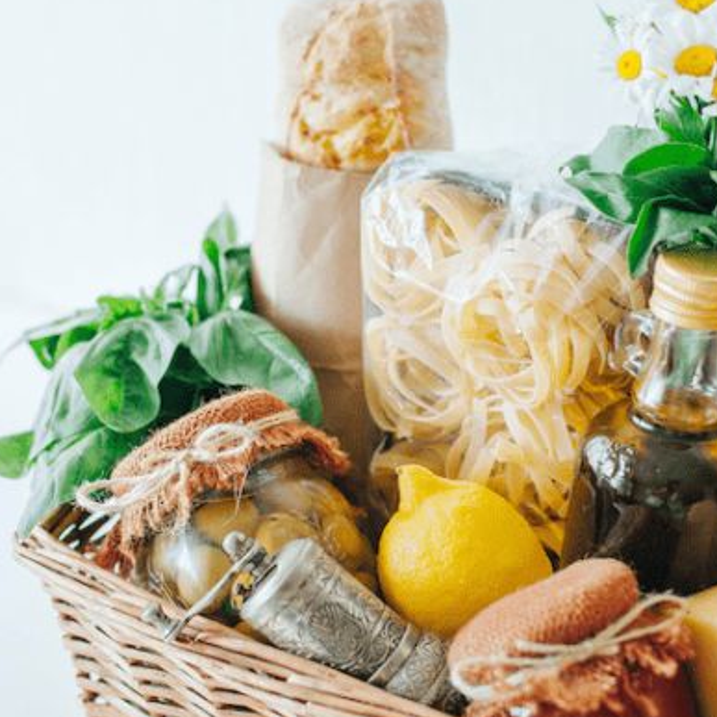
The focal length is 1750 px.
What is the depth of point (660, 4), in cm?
81.8
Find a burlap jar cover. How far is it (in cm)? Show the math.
Position in the image: (199, 467)
Edge pixels: (89, 510), (297, 415)
Apparent size = √((297 - 89)² + (510 - 415)²) = 229 px
Physical size ≈ 10.7 cm
Distance = focal length × physical size / apparent size = 1750 × 10.7 / 229 = 81.8 cm
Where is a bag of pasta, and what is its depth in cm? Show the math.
Position in the image: (488, 327)
Edge pixels: (465, 156), (551, 549)
Apparent size = √((551 - 465)² + (549 - 156)²) = 402 px
Physical size ≈ 20.2 cm
Distance = focal length × physical size / apparent size = 1750 × 20.2 / 402 = 87.9 cm
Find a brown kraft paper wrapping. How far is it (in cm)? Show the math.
Position in the image: (317, 286)
Edge pixels: (276, 149), (358, 501)
Apparent size = √((358 - 276)² + (501 - 149)²) = 361 px
Physical size ≈ 20.1 cm
Distance = focal length × physical size / apparent size = 1750 × 20.1 / 361 = 97.4 cm
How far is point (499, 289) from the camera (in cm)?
85.9
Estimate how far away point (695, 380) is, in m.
0.80
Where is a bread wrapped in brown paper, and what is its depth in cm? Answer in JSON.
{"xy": [336, 160], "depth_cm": 95.9}
